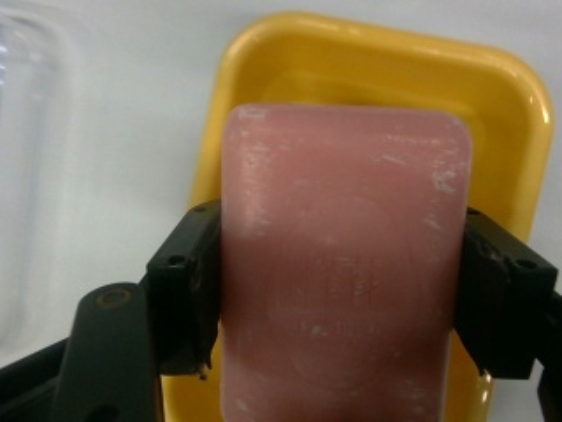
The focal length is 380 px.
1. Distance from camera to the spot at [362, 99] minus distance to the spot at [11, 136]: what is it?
-1.1 inches.
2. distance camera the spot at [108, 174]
5.8 inches.
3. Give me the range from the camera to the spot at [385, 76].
4.4 inches.
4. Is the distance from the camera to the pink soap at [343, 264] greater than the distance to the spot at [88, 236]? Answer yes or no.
No.
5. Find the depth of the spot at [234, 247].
2.8 inches.
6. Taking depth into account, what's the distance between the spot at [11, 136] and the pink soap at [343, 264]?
5.8 inches.
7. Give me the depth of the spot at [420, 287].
2.6 inches.
